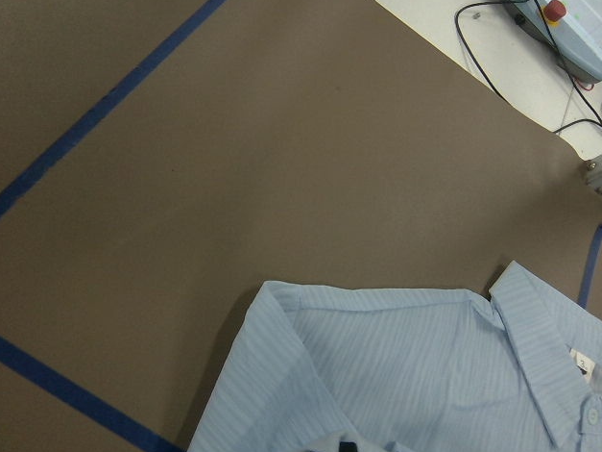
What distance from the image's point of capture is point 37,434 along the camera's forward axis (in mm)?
227

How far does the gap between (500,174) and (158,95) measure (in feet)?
0.973

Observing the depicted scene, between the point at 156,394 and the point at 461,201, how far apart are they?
27.5 cm

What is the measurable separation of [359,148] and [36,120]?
22.6cm

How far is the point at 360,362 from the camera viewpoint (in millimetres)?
297

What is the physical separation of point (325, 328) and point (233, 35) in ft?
0.771

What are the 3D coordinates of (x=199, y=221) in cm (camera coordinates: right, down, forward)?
(-6.7, -0.3, 29.3)

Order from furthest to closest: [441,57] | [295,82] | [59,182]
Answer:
[441,57] → [295,82] → [59,182]

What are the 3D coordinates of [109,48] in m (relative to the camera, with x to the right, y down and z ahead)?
(-0.133, -0.124, 0.312)

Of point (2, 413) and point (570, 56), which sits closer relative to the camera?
point (2, 413)

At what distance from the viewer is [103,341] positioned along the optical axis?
25.1 cm

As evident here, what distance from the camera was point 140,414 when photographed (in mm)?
245

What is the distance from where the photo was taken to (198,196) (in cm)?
29.8

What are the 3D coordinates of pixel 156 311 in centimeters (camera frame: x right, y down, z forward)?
(-8.6, 5.1, 26.6)

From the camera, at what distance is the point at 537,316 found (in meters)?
0.358

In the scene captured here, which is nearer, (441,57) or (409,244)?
(409,244)

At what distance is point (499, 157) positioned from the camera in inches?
16.08

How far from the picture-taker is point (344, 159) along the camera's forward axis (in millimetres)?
349

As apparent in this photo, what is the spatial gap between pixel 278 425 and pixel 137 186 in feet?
0.564

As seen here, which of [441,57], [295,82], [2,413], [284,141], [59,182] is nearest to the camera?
[2,413]

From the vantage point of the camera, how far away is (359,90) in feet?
1.237

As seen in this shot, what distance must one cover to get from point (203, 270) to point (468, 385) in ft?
0.667

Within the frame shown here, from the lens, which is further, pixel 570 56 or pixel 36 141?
pixel 570 56
